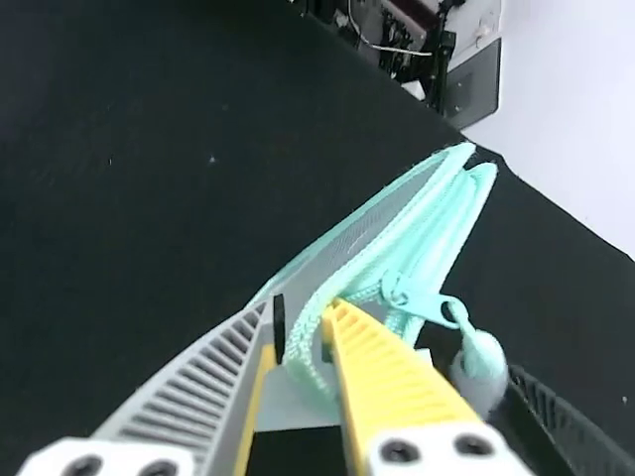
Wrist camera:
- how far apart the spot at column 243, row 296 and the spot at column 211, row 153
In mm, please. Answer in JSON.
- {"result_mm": 103}
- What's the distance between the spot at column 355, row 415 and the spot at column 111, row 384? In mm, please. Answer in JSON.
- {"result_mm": 219}
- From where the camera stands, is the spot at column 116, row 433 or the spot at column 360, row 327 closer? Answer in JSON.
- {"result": "spot at column 116, row 433"}
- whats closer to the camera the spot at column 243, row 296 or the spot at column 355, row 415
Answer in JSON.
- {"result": "spot at column 355, row 415"}
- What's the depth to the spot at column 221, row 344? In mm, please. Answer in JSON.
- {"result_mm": 110}
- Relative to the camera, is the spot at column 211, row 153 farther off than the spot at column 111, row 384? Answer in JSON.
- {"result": true}
